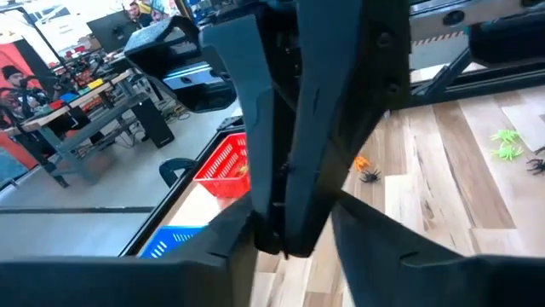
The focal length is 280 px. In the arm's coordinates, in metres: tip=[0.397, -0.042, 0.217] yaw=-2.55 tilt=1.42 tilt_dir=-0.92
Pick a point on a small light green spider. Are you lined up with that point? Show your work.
Small light green spider: at (507, 136)
Where the gripper would land, going straight down: (299, 203)
Error right in the picture ≈ 0.282 m
Error up in the picture ≈ 0.283 m
Picture right, in the arm's axes = (cos(yaw), sin(yaw)) = (cos(-2.55), sin(-2.55)) = (-0.830, -0.558)
Picture up, in the arm's axes = (-sin(yaw), cos(yaw)) = (0.558, -0.830)
Move = error right × picture right + error up × picture up = 0.282 × (-0.830, -0.558) + 0.283 × (0.558, -0.830) = (-0.076, -0.392) m
Target = tip + move = (0.397, -0.042) + (-0.076, -0.392) = (0.321, -0.434) m
Length of the move = √((-0.076)² + (-0.392)²) = 0.399 m
Lined up (within 0.02 m)? 0.399 ≥ 0.02, so no
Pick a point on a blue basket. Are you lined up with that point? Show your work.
Blue basket: at (173, 234)
Where the gripper would land, going straight down: (299, 203)
Error right in the picture ≈ -0.233 m
Error up in the picture ≈ 0.217 m (as if seen from straight overhead; perspective puts the point's pixel below the landing spot)
Picture right, in the arm's axes = (cos(yaw), sin(yaw)) = (cos(-2.55), sin(-2.55)) = (-0.830, -0.558)
Picture up, in the arm's axes = (-sin(yaw), cos(yaw)) = (0.558, -0.830)
Move = error right × picture right + error up × picture up = -0.233 × (-0.830, -0.558) + 0.217 × (0.558, -0.830) = (0.314, -0.050) m
Target = tip + move = (0.397, -0.042) + (0.314, -0.050) = (0.711, -0.092) m
Length of the move = √(0.314² + (-0.050)²) = 0.318 m
Lined up (within 0.02 m)? 0.318 ≥ 0.02, so no
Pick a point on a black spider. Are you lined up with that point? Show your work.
Black spider: at (371, 177)
Where the gripper would land, going straight down: (299, 203)
Error right in the picture ≈ 0.076 m
Error up in the picture ≈ 0.274 m
Picture right, in the arm's axes = (cos(yaw), sin(yaw)) = (cos(-2.55), sin(-2.55)) = (-0.830, -0.558)
Picture up, in the arm's axes = (-sin(yaw), cos(yaw)) = (0.558, -0.830)
Move = error right × picture right + error up × picture up = 0.076 × (-0.830, -0.558) + 0.274 × (0.558, -0.830) = (0.090, -0.270) m
Target = tip + move = (0.397, -0.042) + (0.090, -0.270) = (0.487, -0.312) m
Length of the move = √(0.090² + (-0.270)²) = 0.285 m
Lined up (within 0.02 m)? 0.285 ≥ 0.02, so no
